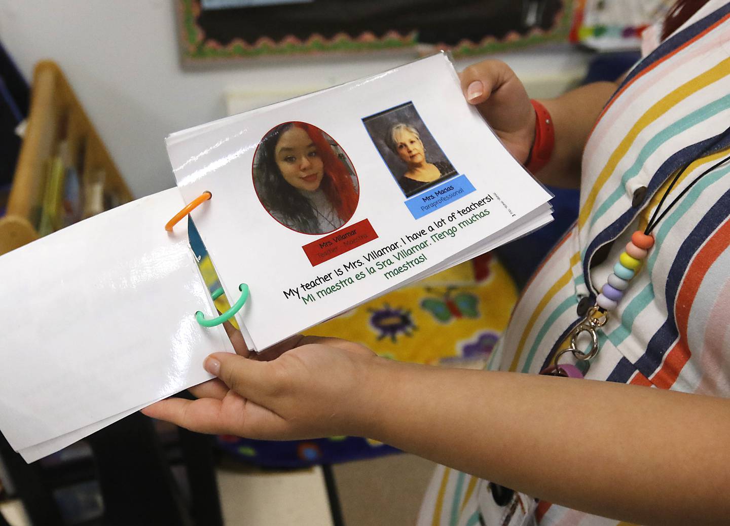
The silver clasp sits 41cm from the camera.
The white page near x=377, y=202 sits 43cm from the camera.
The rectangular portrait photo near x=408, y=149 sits 45cm from the camera.
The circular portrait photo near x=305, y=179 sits 43cm from the camera.
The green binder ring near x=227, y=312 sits 39cm from the camera.
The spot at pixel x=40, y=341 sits 39cm from the camera.
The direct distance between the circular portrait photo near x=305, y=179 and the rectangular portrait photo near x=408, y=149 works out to 8cm.
